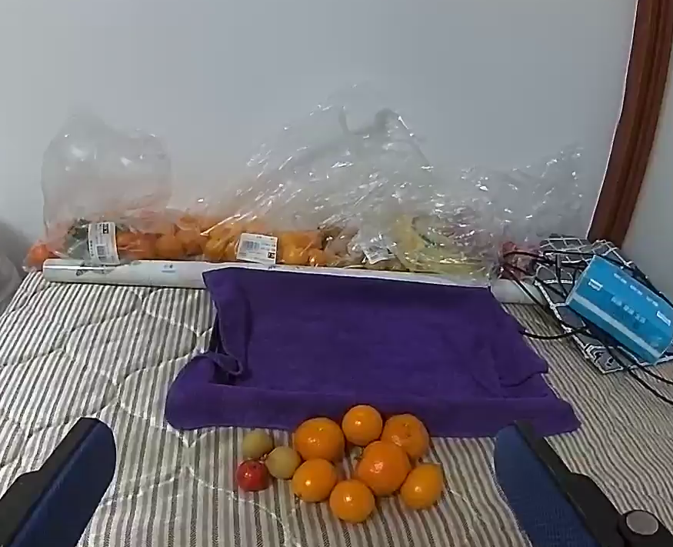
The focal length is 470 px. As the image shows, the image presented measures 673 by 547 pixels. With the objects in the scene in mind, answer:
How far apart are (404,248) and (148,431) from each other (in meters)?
0.396

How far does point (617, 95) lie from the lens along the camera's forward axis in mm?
707

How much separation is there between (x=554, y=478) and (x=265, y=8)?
635 millimetres

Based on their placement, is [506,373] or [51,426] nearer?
[51,426]

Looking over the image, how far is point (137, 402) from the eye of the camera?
400 mm

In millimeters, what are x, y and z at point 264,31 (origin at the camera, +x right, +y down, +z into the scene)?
(-92, -329, 574)

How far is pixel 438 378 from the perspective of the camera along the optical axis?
47.8 centimetres

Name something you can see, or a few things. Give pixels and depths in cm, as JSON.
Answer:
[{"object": "purple towel", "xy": [368, 348], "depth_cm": 50.9}, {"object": "blue tissue box", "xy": [626, 318], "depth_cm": 53.4}]

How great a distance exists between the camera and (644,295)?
54.4 cm

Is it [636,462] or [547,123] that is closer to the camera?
[636,462]

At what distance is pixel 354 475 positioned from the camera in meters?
0.344

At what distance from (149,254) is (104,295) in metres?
0.083

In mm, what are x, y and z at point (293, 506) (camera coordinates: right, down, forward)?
(-31, 179, 331)

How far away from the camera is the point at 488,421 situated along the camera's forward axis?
0.411m

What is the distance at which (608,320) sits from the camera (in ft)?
1.812

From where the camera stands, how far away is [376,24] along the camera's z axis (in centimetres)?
59.6

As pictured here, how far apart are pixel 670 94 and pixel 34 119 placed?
1036 mm

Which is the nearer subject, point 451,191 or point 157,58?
point 157,58
